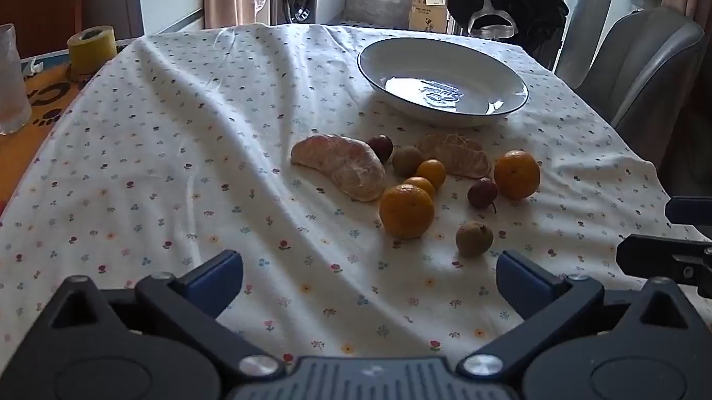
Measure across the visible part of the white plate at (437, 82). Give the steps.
Physical size ~ 20.0 cm
Edges: (358, 64), (525, 102)
Apparent size = sqrt((525 - 358)**2 + (102 - 64)**2) = 171 px
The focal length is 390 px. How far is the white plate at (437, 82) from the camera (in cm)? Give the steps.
Distance = focal length * physical size / apparent size = 390 * 20.0 / 171 = 45.6 cm
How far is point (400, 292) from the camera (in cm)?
24.8
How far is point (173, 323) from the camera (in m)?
0.07
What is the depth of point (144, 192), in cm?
28.5
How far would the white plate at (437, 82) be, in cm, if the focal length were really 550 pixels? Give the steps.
Distance = focal length * physical size / apparent size = 550 * 20.0 / 171 = 64.3 cm
